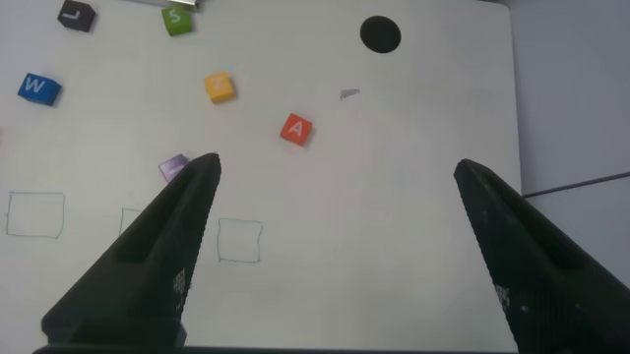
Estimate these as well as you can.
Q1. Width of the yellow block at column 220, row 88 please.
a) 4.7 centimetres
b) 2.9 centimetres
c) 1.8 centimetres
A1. b

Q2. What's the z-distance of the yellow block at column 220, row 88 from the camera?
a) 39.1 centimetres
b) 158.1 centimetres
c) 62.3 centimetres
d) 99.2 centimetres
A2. a

